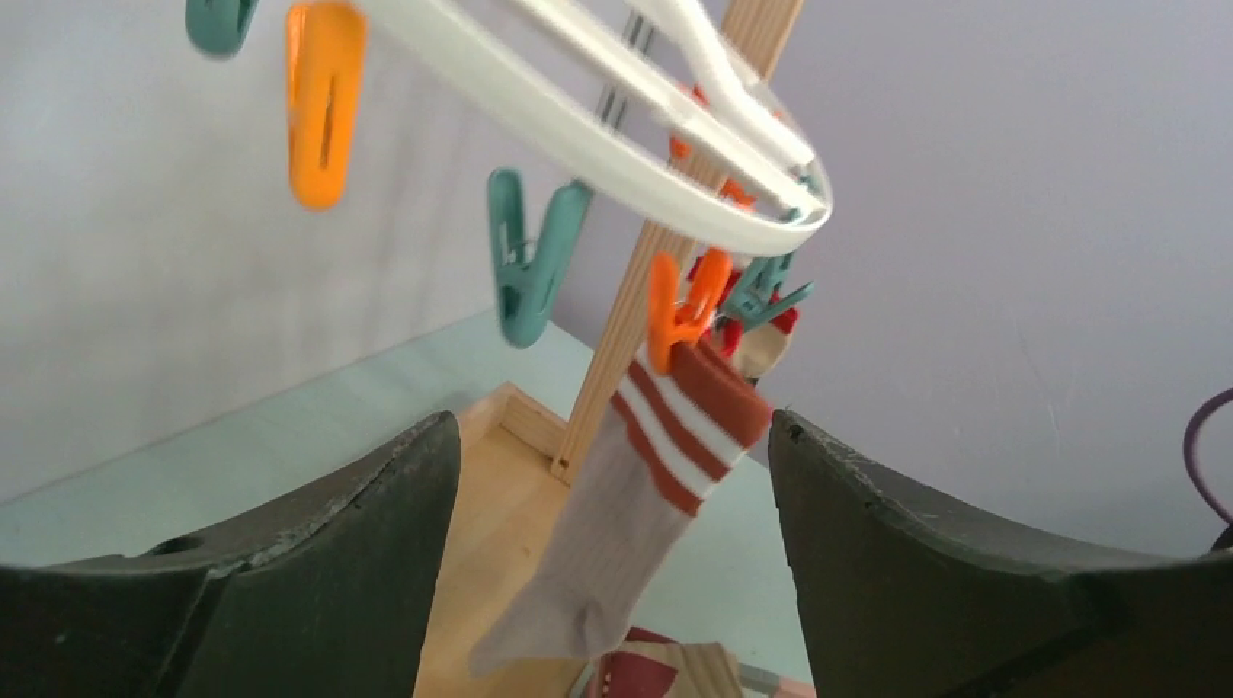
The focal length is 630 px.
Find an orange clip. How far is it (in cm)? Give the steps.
Location: (678, 323)
Edges: (648, 310), (713, 312)
Apparent size = √((713 − 648)² + (312 − 310)²) = 65 px
True size ≈ 2.6 cm
Distance = focal length × true size ÷ apparent size = 630 × 2.6 ÷ 65 = 25.2 cm
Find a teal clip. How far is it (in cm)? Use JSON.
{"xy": [215, 39], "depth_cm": 17.2}
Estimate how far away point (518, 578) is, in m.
0.553
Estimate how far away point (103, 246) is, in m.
0.405
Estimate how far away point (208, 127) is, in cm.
41.9
